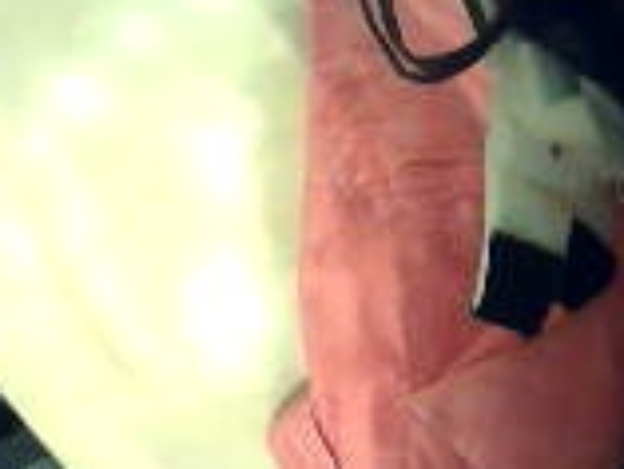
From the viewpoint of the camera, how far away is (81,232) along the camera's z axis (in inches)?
5.39

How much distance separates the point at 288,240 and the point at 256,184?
3.0cm

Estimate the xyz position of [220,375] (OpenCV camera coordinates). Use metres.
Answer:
(-0.048, 0.081, 0.158)

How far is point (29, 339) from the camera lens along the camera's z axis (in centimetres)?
13.8

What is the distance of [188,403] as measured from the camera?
0.520ft

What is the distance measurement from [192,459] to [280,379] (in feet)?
0.333

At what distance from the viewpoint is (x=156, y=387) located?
0.155 m

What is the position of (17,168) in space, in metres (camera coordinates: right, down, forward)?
(-0.161, -0.058, 0.126)

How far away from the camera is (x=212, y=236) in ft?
0.484

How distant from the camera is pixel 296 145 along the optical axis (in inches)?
5.76

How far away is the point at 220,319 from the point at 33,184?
0.139m

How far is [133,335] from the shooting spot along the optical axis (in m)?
0.148

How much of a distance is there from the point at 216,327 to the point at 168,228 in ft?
0.197

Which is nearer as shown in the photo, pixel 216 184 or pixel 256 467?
pixel 216 184

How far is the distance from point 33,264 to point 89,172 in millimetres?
75

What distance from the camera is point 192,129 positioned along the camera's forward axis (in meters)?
0.140

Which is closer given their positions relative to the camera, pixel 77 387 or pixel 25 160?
pixel 25 160

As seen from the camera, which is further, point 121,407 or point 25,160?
point 121,407

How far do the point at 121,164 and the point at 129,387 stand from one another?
0.144 metres

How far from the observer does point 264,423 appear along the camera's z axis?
0.166m

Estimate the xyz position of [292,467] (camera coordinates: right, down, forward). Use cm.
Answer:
(0.2, 13.0, 14.5)
